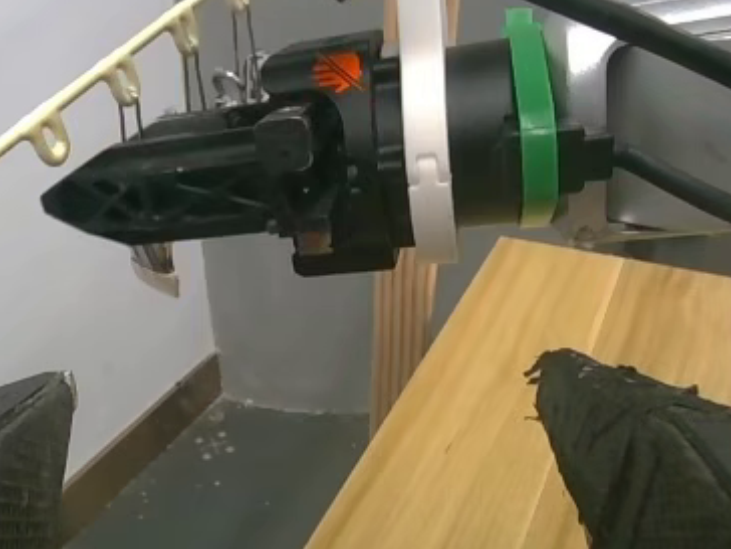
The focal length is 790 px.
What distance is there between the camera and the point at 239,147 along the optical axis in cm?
18.6

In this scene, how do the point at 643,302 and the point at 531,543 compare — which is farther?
the point at 643,302

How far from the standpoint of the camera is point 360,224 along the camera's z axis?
19.8cm

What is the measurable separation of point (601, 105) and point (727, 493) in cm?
13.2

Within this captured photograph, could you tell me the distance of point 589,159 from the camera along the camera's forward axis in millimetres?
191

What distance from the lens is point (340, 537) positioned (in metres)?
0.379

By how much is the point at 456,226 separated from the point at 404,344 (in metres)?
0.424

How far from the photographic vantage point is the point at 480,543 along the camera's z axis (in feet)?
1.238

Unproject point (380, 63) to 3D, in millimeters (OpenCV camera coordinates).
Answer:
(3, -51, 196)

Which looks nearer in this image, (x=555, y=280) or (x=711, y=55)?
(x=711, y=55)

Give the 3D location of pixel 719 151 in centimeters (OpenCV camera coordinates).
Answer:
(7.8, -2.7, 18.9)

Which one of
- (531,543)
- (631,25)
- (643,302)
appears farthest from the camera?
(643,302)

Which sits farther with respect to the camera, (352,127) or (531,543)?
(531,543)

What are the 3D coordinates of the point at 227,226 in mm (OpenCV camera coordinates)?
(-35, -12, 196)

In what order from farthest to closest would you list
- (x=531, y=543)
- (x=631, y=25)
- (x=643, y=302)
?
(x=643, y=302) → (x=531, y=543) → (x=631, y=25)

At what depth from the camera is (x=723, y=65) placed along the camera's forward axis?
15.5 cm

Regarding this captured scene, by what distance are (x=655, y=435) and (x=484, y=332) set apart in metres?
0.454

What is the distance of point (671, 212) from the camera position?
0.202m

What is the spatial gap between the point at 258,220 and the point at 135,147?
0.036 meters

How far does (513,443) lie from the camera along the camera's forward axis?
0.442m

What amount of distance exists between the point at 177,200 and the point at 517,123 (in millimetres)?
82

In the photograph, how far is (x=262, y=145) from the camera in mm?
178

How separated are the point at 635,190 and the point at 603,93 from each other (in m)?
0.026
